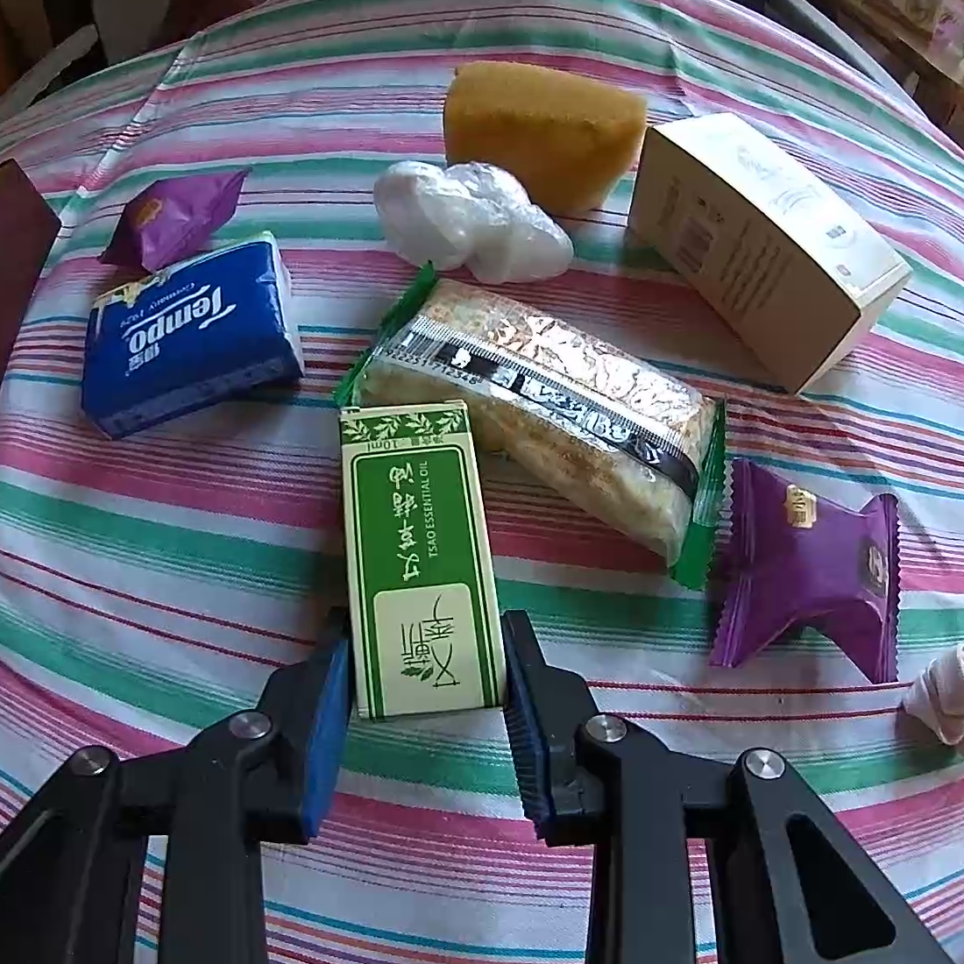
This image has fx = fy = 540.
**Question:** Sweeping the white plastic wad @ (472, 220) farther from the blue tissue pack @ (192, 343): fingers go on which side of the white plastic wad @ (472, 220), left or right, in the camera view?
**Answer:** Left

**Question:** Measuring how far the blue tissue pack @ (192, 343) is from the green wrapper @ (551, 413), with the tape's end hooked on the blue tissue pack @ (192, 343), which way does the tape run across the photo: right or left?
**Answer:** Right

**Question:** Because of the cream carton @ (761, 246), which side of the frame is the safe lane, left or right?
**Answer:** Left

